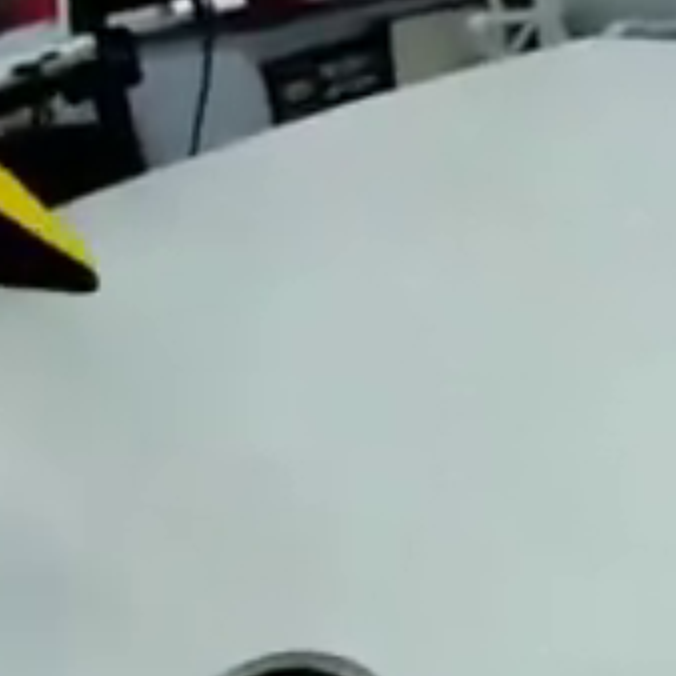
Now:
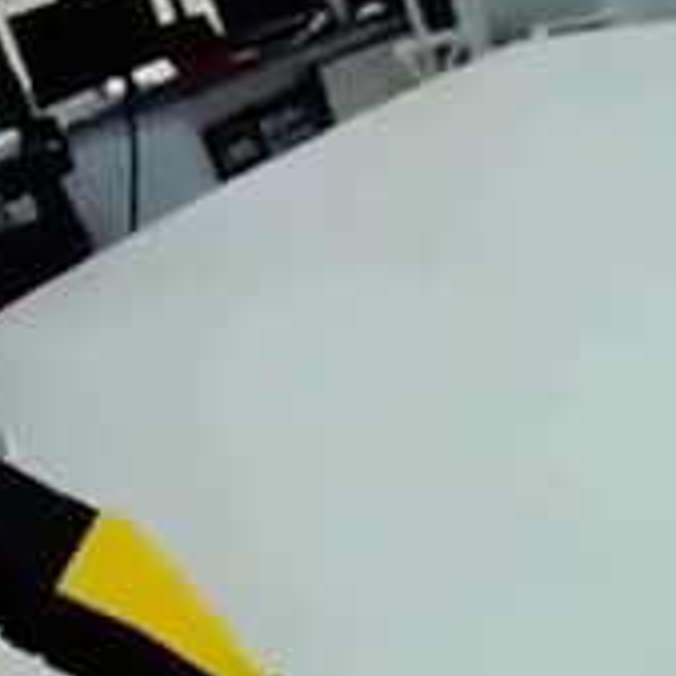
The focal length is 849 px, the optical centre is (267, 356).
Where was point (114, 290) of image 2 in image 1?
[164, 209]
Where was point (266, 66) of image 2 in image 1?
[336, 11]
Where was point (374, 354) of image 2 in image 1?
[427, 322]
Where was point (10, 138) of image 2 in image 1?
[85, 42]
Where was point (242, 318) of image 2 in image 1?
[296, 262]
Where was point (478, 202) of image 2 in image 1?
[542, 190]
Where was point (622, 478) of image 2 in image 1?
[657, 489]
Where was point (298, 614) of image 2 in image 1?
[332, 565]
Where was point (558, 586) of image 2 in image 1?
[586, 581]
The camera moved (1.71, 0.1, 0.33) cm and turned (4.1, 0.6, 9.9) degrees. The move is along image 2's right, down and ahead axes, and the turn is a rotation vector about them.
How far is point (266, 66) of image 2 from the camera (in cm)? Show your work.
Match in image 1: (336, 11)
Lens distortion: too large to triangulate
Depth by eye ≈ 212.9 cm
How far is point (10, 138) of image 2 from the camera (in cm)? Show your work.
Match in image 1: (85, 42)
Lens distortion: too large to triangulate
Depth by eye ≈ 62.7 cm
